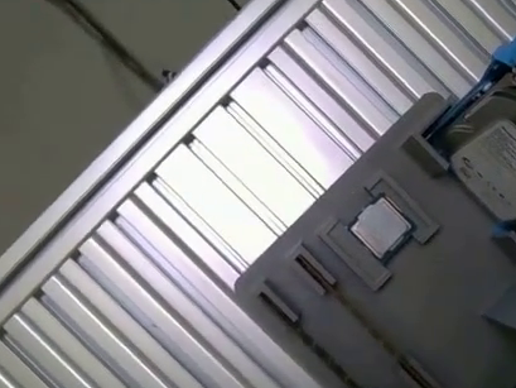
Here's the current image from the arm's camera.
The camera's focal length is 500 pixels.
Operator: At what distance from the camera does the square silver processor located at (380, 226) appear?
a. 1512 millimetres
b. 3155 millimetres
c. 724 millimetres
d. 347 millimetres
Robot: d.
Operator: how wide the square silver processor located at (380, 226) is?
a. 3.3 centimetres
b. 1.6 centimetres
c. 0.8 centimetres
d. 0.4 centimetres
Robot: a.
